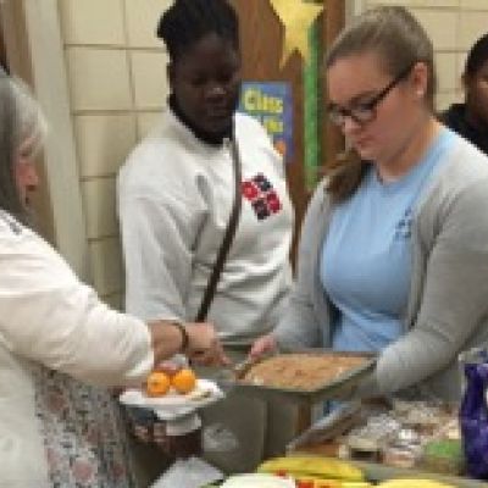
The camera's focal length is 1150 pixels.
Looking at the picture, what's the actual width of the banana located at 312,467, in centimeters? roughly 3.5 centimeters
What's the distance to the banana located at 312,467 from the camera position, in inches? roughly 81.4 inches
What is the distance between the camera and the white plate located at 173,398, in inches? roughly 99.4 inches
